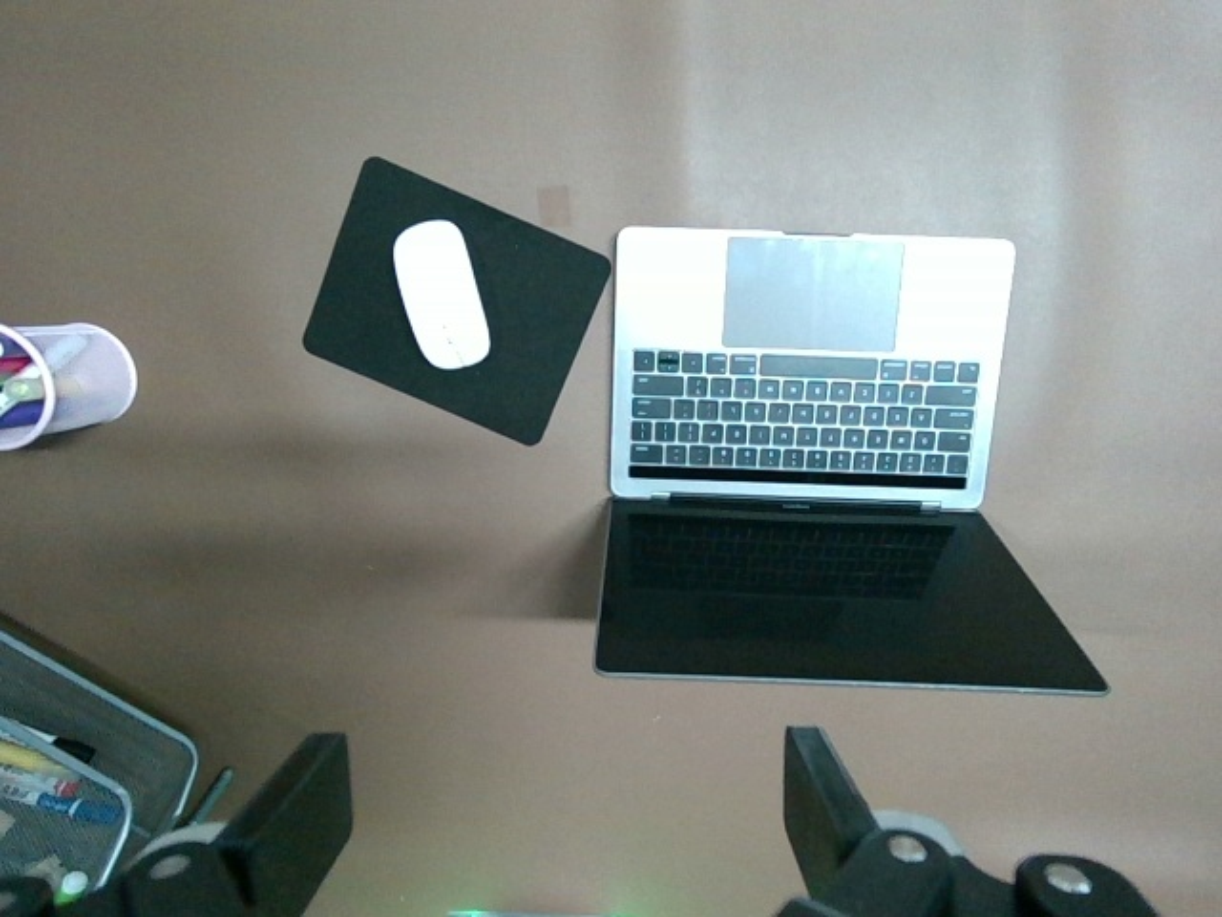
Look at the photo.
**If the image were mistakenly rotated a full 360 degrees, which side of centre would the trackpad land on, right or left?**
right

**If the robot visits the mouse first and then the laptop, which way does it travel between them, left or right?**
right

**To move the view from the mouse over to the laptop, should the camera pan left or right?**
right

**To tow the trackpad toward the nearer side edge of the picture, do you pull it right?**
yes

